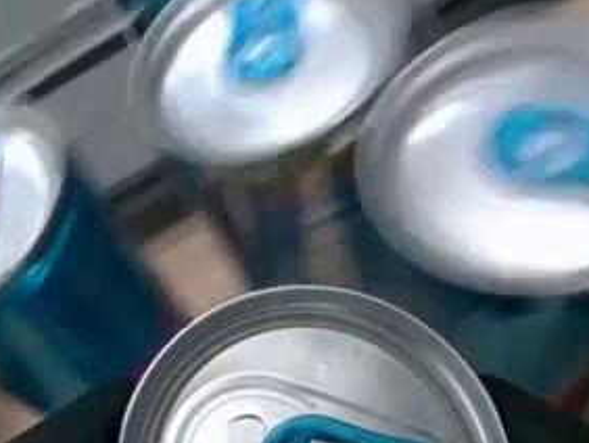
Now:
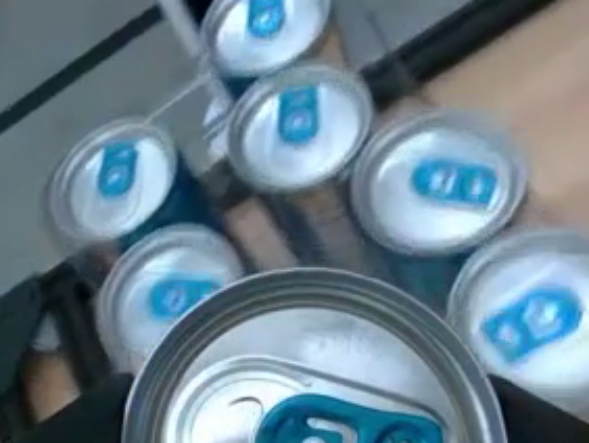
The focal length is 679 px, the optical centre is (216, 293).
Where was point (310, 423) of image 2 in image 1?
moved
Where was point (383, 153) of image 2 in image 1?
[423, 98]
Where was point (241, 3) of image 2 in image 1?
out of view
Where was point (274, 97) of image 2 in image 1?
[222, 10]
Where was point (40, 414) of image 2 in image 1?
out of view
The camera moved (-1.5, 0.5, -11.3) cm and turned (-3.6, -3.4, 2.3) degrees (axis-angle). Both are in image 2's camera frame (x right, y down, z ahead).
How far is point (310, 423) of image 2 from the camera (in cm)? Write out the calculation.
In image 1: it moved, so can't triangulate
Depth by eye ≈ 8.9 cm
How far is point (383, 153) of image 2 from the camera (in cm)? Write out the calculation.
In image 1: (423, 98)
Lens distortion: small
Corrected for the turn = (423, 98) rotated by (3.6, 3.4, -2.3) degrees = (464, 37)
Shift in y = 37 - 153 = -116 px
Pixels from centre = 37 - 293 = -256 px
Depth = (focal length × move down - pixels from centre × move ahead) / shift = (679 × 0.5 - (-256) × (-11.3)) / (-116) = (339.5 - 2892.8) / (-116) = -2553.3 / (-116) = 22.0 cm
